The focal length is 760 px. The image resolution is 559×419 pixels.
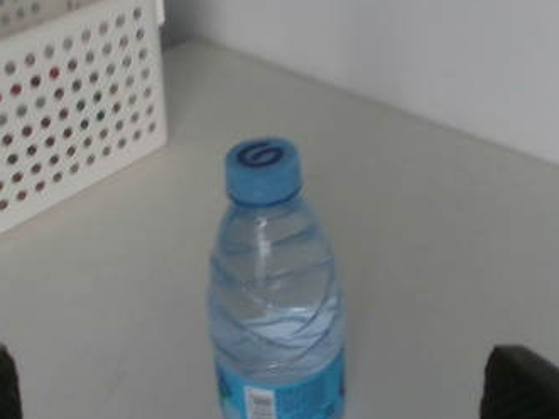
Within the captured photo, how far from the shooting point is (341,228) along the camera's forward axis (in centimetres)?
57.6

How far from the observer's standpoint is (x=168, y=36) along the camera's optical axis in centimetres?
86.1

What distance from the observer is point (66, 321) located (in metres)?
0.508

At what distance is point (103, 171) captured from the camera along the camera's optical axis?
63.4 centimetres

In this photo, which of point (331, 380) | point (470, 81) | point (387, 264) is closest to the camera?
point (331, 380)

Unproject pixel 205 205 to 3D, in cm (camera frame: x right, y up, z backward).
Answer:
(-6.0, 0.3, -61.6)

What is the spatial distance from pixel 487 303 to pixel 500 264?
1.64 inches

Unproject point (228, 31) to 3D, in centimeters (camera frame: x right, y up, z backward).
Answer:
(-5.2, 18.4, -78.2)

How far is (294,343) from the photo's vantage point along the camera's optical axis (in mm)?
357

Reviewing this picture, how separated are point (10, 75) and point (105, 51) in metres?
0.085

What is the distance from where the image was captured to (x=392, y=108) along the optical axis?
718mm

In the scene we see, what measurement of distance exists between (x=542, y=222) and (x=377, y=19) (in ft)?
0.698

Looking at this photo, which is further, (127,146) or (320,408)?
(127,146)

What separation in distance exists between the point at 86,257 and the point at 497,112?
0.337m

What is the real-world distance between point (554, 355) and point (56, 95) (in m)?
0.379

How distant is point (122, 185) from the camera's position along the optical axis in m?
0.648

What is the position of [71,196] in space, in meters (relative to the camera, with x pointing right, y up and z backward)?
(-0.176, 0.011, -0.637)

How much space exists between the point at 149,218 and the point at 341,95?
0.256 metres

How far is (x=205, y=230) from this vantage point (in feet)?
1.929

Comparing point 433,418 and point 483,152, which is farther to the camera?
point 483,152

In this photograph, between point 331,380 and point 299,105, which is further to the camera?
point 299,105

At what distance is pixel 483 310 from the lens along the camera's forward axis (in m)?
0.499

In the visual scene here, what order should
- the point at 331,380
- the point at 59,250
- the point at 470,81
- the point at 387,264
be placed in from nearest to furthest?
the point at 331,380 → the point at 387,264 → the point at 59,250 → the point at 470,81
